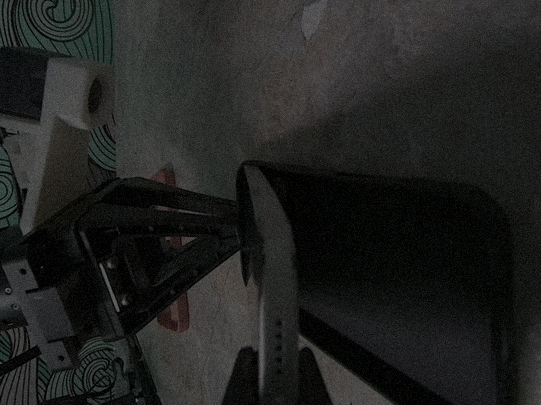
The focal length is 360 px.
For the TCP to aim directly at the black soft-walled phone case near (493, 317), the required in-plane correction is 6 centimetres to the right and 1 centimetre up.
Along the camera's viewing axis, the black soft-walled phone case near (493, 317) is 10 centimetres out.
